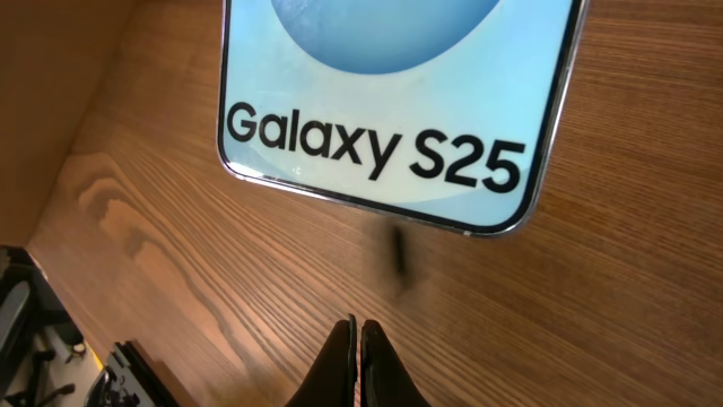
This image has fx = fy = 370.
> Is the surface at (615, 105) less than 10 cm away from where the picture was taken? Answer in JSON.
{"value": false}
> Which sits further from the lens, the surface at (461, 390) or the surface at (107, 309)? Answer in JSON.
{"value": "surface at (107, 309)"}
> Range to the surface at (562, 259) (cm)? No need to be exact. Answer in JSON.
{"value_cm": 26}
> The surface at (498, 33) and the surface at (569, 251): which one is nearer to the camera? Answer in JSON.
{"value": "surface at (498, 33)"}
